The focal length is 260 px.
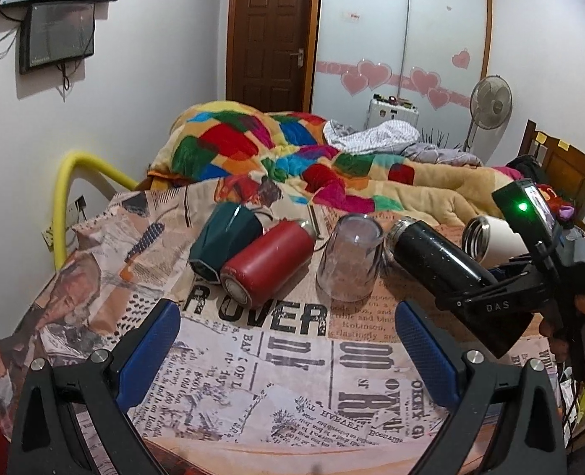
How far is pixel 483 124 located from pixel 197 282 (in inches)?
80.07

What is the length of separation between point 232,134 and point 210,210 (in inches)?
11.39

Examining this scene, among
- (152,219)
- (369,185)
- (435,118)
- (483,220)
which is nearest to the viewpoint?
(483,220)

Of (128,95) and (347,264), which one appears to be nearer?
(347,264)

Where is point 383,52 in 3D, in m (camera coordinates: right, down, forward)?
(0.748, -1.486, 1.598)

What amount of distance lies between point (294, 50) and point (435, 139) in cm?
164.9

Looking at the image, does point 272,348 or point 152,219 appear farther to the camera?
point 152,219

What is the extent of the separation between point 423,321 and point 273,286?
0.201 m

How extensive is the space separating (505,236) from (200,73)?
2.614 m

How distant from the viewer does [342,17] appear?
4.814 ft

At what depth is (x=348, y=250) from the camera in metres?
0.264

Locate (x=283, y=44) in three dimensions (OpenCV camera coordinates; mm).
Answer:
(-88, -1978, 2111)

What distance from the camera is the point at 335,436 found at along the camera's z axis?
17.9cm

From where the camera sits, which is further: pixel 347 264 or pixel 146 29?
pixel 146 29

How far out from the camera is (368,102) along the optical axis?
1.876 metres

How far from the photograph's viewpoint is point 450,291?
242 millimetres

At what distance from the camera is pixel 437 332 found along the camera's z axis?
0.273ft

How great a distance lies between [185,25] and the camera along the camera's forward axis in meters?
1.443

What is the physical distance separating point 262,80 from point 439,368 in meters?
2.907

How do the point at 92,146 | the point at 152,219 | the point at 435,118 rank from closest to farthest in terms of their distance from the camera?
the point at 152,219, the point at 92,146, the point at 435,118

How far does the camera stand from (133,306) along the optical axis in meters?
0.370

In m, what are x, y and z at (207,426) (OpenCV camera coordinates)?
(-0.076, 0.173, 0.178)

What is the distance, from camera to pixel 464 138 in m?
1.849
